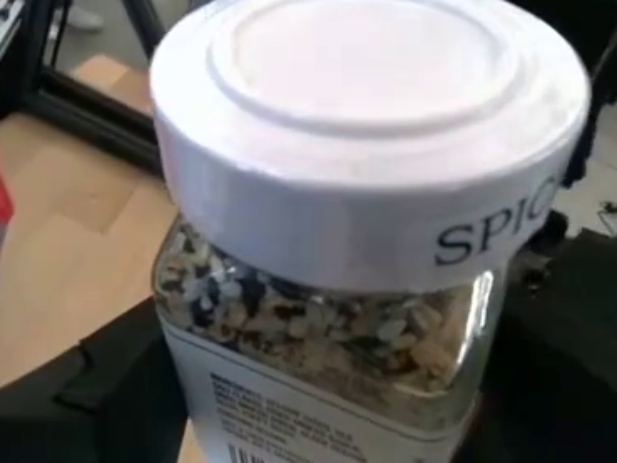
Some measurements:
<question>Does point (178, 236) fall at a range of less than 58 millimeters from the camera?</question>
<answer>No</answer>
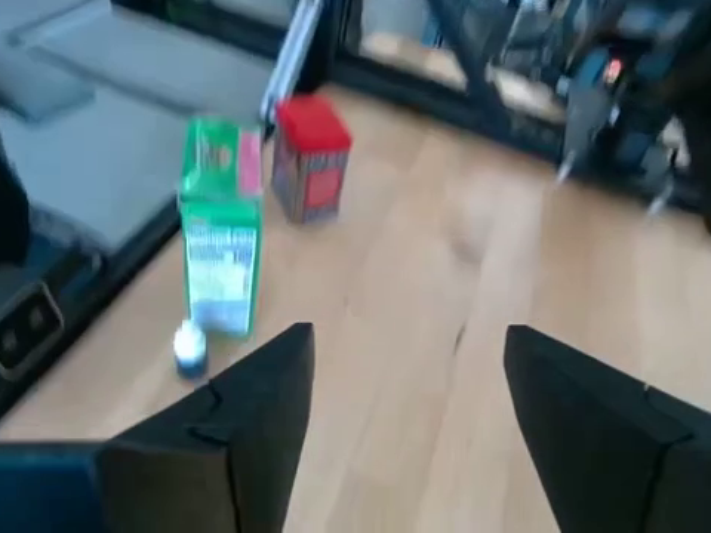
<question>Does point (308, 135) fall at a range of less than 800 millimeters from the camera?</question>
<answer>Yes</answer>
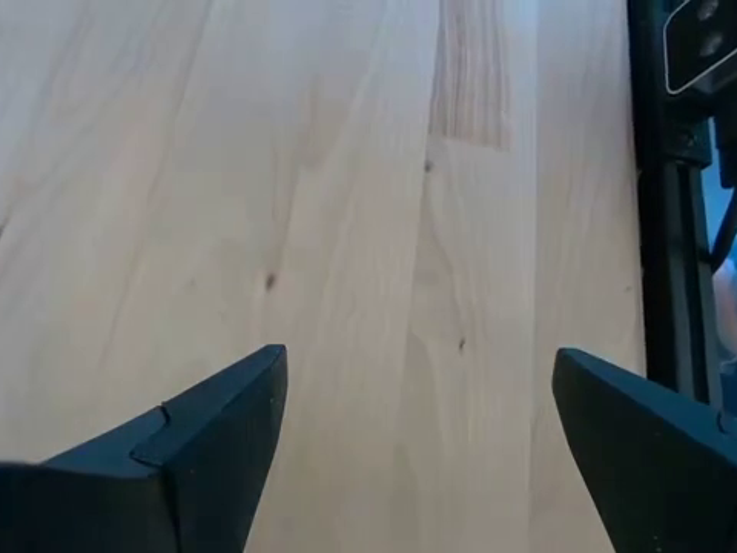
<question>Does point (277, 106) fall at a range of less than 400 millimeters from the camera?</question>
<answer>Yes</answer>
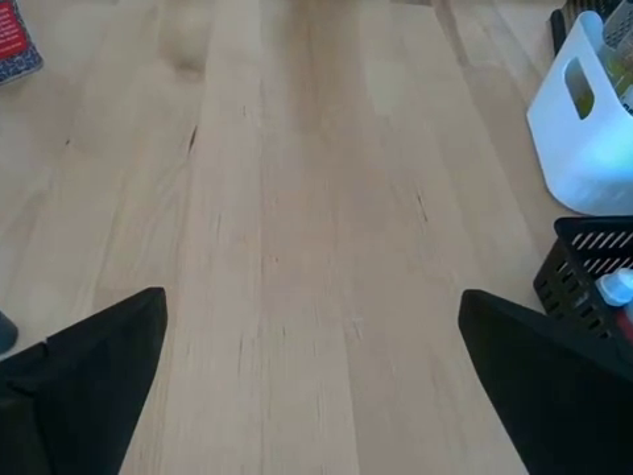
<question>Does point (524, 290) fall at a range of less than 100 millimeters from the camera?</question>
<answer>No</answer>
